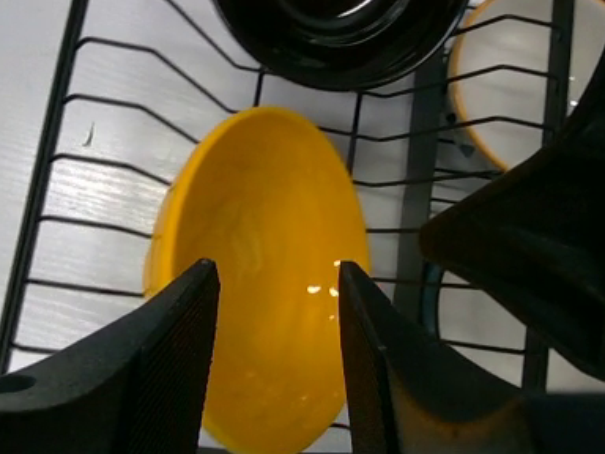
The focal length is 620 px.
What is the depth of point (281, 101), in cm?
37.6
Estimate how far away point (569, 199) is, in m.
0.17
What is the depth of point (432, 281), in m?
0.36
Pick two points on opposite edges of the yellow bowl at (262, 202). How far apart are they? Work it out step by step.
Actual size ≈ 12.0 cm
Opposite edges: (224, 444), (285, 111)
Size in pixels = √((285 − 224)² + (444 − 111)²) = 339 px
